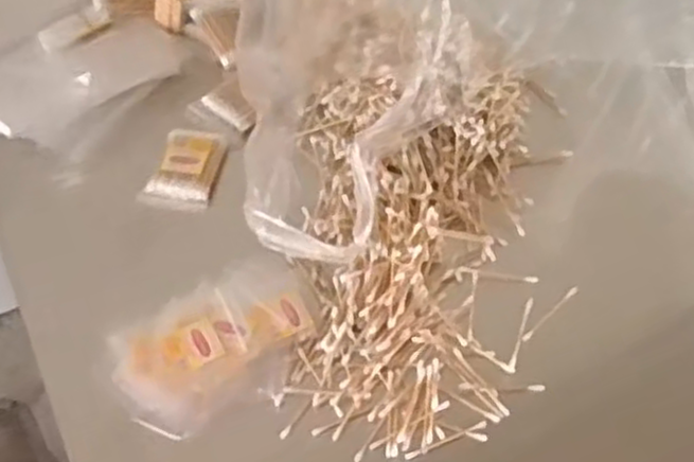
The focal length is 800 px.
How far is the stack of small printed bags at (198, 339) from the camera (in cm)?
66.3
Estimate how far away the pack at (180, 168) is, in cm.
75.5
